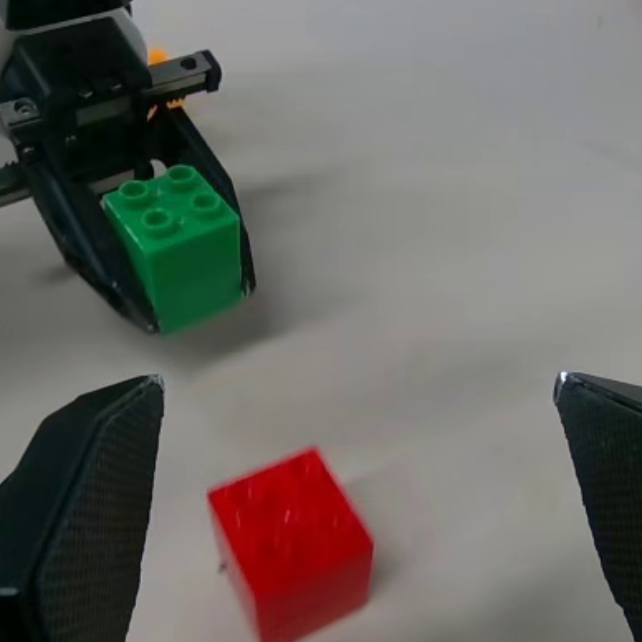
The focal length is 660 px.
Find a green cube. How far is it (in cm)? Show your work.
Pixel: (179, 230)
Edges: (156, 179), (217, 311)
Apparent size = sqrt((217 - 156)^2 + (311 - 179)^2) = 145 px
Real size: about 4.6 cm
Distance = focal length * real size / apparent size = 660 * 4.6 / 145 = 20.9 cm
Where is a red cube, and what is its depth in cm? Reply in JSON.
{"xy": [293, 540], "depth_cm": 14.8}
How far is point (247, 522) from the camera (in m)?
0.151
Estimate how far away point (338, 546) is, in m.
0.147
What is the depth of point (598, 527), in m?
0.091
